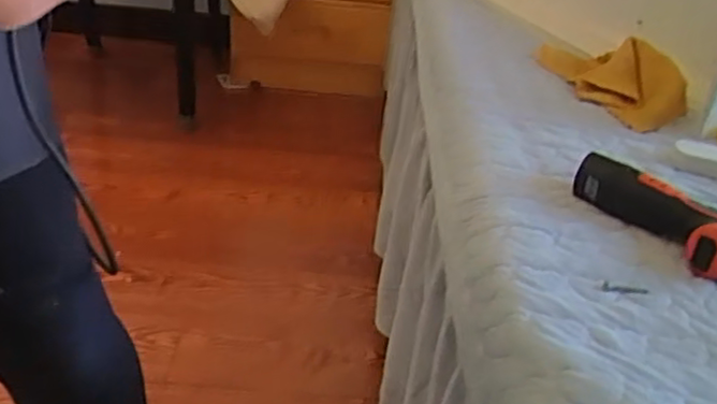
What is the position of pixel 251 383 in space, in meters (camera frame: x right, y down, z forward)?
(-0.157, 0.266, 1.092)

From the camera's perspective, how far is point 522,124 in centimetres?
91.4

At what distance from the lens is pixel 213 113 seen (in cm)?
173.7

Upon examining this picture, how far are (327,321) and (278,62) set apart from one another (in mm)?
800

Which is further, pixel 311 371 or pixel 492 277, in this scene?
pixel 311 371

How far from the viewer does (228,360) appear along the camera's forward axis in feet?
3.661

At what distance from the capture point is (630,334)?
579mm

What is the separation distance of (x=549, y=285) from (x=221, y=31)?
56.52 inches

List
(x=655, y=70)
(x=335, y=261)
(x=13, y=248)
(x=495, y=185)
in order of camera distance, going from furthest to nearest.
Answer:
(x=335, y=261) → (x=655, y=70) → (x=495, y=185) → (x=13, y=248)

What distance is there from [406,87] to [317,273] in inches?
14.04

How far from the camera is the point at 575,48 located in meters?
1.141

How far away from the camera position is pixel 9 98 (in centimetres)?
44.3

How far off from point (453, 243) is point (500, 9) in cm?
72.2

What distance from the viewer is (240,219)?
4.818ft

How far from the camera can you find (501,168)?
0.791 m

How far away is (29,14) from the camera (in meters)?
0.260

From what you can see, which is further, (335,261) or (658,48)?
(335,261)

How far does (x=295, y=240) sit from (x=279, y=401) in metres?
0.403

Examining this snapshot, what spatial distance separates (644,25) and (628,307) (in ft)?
2.265

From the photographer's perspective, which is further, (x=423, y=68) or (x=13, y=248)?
(x=423, y=68)

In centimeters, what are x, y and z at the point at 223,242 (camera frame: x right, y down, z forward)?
(-25.3, 7.6, 139.6)

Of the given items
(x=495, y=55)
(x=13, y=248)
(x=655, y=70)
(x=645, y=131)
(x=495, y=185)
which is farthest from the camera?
(x=495, y=55)

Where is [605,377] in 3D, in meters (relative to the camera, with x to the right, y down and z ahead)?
(0.170, 0.120, 0.509)
